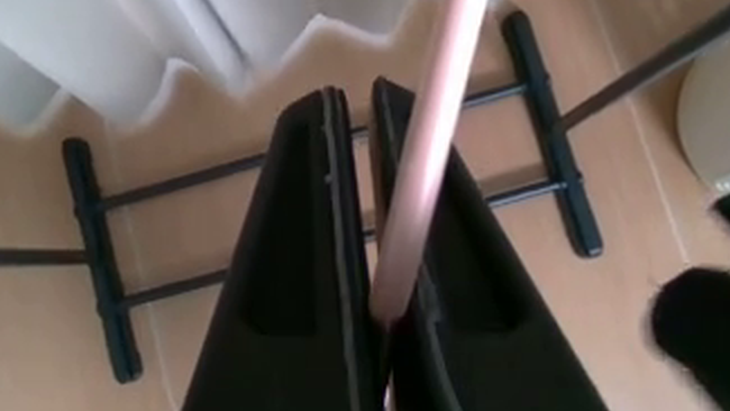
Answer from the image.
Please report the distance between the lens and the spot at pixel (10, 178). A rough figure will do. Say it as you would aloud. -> one thousand one hundred ninety-one millimetres
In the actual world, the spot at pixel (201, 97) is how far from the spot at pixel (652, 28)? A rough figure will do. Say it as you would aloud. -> seven hundred fifty millimetres
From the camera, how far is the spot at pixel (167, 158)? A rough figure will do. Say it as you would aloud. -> one thousand one hundred ninety-five millimetres
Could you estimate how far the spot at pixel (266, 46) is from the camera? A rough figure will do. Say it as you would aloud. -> one thousand seventy-three millimetres
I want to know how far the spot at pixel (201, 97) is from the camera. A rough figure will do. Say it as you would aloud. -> one thousand two hundred five millimetres
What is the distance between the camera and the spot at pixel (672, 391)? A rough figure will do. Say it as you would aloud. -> one thousand one hundred sixty-eight millimetres
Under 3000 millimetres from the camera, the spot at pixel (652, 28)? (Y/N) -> Y
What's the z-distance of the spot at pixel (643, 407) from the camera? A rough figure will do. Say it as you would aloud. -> one thousand one hundred seventy millimetres
